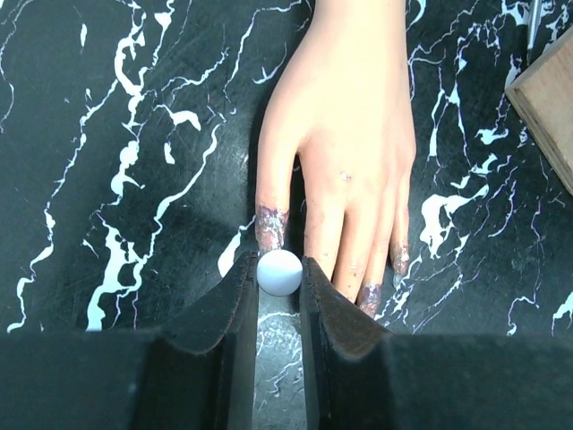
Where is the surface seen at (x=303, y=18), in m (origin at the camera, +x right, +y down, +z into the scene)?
(0.009, -0.106, 0.210)

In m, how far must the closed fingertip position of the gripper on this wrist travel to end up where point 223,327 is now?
0.070

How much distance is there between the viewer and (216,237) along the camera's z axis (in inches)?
8.34

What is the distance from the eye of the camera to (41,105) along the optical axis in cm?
18.7

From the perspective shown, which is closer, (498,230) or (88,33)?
(88,33)

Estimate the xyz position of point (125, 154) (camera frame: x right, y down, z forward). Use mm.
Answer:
(-82, -31, 197)

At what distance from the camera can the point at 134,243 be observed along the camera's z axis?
20.3cm

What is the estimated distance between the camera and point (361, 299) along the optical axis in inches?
8.78

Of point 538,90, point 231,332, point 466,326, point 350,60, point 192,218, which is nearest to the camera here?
point 231,332

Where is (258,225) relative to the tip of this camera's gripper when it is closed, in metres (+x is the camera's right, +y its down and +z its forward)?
(-0.011, -0.014, 0.047)

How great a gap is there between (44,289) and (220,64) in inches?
5.81

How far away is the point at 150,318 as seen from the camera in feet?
0.685

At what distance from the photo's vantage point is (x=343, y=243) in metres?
0.203

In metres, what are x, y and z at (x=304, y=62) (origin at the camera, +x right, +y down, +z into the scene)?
(0.009, -0.071, 0.181)

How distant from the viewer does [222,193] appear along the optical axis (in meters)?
0.210

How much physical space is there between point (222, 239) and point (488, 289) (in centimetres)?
17.7

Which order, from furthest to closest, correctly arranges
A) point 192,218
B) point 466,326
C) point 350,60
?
point 466,326, point 192,218, point 350,60

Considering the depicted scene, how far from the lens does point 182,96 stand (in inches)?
7.90

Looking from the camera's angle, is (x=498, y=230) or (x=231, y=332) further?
(x=498, y=230)

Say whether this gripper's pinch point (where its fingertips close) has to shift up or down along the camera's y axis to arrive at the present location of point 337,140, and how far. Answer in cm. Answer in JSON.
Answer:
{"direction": "up", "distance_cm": 5.4}

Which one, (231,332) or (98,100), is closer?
(231,332)

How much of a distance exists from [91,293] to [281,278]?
126 millimetres

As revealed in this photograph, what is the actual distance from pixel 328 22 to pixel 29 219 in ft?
0.571

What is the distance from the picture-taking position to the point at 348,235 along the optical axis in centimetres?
20.0

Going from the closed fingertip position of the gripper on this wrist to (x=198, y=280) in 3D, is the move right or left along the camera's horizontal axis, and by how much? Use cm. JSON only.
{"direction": "left", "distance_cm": 4.5}

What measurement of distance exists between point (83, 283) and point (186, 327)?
14.7 cm

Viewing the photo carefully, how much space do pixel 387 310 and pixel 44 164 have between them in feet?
0.679
